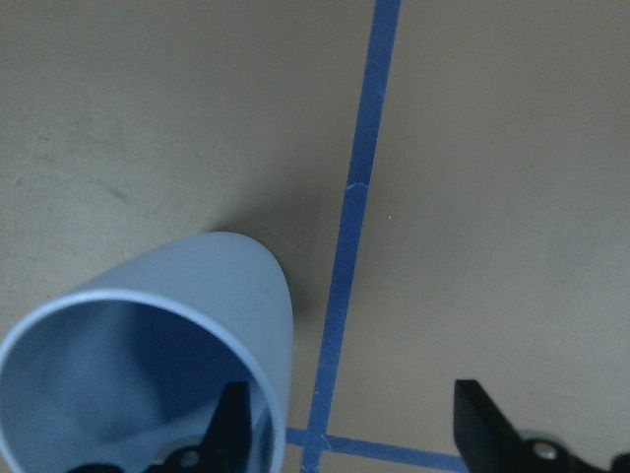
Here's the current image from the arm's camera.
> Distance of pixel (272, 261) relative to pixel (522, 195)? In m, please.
Best guess: 0.112 m.
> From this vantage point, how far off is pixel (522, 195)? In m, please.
It's roughly 0.198 m from the lens.
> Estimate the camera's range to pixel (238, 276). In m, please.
It's about 0.146 m away.
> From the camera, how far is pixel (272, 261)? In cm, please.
About 19.6 cm from the camera.
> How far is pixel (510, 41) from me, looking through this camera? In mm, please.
183 mm.
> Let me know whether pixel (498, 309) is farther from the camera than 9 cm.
Yes
